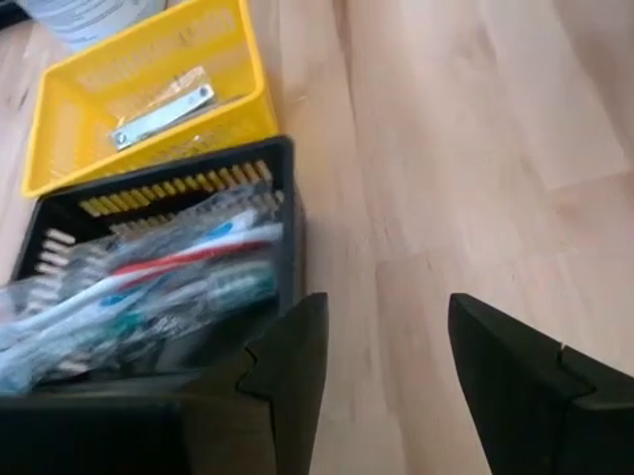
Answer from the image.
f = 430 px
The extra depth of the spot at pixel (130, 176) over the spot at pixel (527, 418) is 17 centimeters.
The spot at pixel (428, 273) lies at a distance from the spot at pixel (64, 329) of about 17 centimeters.
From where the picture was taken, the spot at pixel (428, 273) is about 21 centimeters away.
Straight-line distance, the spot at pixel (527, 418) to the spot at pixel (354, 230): 17 centimeters.
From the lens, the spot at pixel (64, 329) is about 20 centimeters away.
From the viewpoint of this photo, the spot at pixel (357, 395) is 20 centimeters away.
